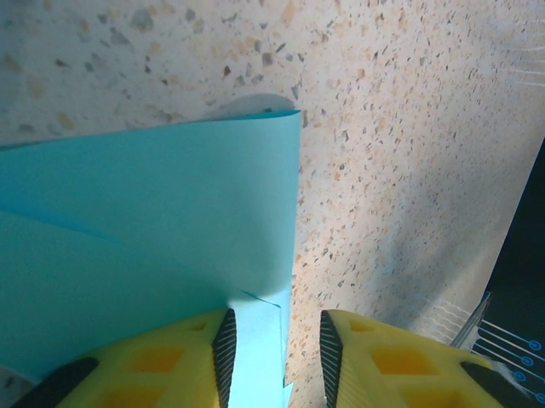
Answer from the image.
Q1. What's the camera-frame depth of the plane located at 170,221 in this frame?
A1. 0.070 meters

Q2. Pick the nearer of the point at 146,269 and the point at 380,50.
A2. the point at 146,269

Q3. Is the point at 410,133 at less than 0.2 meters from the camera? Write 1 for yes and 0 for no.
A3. 1

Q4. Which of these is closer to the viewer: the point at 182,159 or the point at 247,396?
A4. the point at 182,159

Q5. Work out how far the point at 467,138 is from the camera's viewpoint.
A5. 0.204 meters

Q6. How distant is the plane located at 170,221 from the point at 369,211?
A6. 0.092 meters

